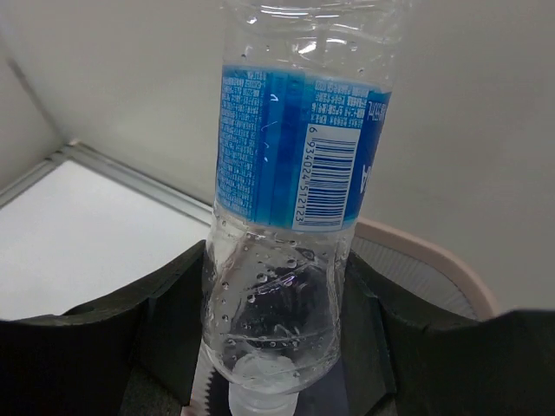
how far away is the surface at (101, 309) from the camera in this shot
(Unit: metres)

The depth is 0.075 metres.

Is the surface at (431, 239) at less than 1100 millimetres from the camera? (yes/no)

yes

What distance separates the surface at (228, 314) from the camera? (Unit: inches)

It's roughly 4.8 inches from the lens.

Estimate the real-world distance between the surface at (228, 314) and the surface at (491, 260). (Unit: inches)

Somewhere around 17.9 inches.

